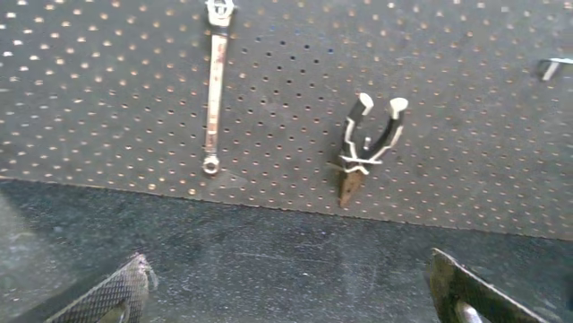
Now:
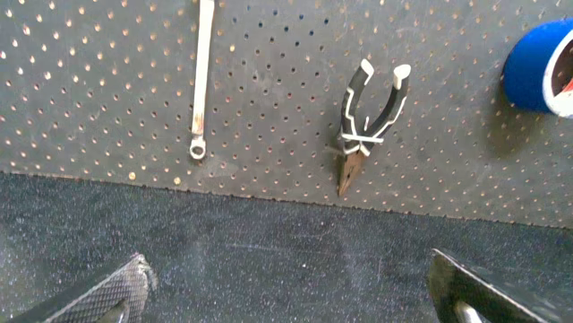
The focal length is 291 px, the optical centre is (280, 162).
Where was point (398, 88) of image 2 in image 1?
[394, 118]
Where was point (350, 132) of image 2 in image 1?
[350, 155]
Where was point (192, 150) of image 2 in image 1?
[206, 166]
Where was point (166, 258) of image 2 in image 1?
[184, 266]
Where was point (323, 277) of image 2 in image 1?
[322, 285]
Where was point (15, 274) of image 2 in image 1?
[59, 278]
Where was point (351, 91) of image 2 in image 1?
[350, 120]
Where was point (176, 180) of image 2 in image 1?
[191, 191]
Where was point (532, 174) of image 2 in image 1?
[525, 189]
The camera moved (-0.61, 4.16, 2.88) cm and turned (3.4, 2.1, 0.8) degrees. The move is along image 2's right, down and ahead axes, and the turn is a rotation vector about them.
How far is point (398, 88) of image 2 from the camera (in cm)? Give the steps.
In image 1: (394, 118)
Lens distortion: small
With the camera's turn undone = (394, 118) rotated by (-3.4, -2.1, -0.8) degrees = (381, 135)
Shift in y = 135 - 88 = 47 px
Pixels from centre = 135 - 162 = -27 px
Depth = (focal length * move down - pixels from centre * move ahead) / shift = (291 * 4.16 - (-27) * 2.88) / 47 = (1210.56 - (-77.76)) / 47 = 1288.32 / 47 = 27.4 cm
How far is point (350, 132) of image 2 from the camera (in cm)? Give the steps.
In image 1: (350, 155)
Lens distortion: small
With the camera's turn undone = (350, 155) rotated by (-3.4, -2.1, -0.8) degrees = (339, 171)
Shift in y = 171 - 132 = 39 px
Pixels from centre = 171 - 162 = 9 px
Depth = (focal length * move down - pixels from centre * move ahead) / shift = (291 * 4.16 - 9 * 2.88) / 39 = (1210.56 - 25.92) / 39 = 1184.64 / 39 = 30.4 cm
